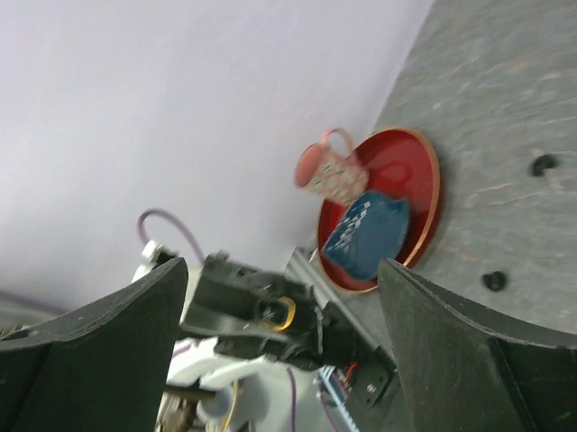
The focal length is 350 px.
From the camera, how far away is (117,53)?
1.978 ft

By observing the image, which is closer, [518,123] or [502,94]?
[518,123]

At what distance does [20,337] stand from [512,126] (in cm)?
53.3

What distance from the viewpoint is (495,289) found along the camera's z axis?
40.1cm

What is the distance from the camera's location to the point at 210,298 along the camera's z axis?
0.32 metres

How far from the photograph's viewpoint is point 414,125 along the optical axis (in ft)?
2.03

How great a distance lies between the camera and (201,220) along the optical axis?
0.76 metres

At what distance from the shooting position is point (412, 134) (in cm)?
57.5

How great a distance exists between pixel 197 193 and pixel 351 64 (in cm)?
42.3

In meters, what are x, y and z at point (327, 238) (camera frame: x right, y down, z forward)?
(0.078, 0.043, 0.678)

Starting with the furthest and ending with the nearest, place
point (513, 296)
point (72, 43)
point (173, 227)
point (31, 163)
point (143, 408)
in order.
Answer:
1. point (173, 227)
2. point (31, 163)
3. point (72, 43)
4. point (513, 296)
5. point (143, 408)

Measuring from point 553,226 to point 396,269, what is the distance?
0.35 meters

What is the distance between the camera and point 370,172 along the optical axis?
0.68 meters

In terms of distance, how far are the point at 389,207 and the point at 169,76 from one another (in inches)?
17.99

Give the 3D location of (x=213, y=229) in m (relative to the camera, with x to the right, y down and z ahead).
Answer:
(-0.161, 0.029, 0.772)

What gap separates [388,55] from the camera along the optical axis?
765mm

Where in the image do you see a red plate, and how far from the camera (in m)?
(424, 180), 0.556 m

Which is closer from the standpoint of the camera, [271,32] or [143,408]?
[143,408]
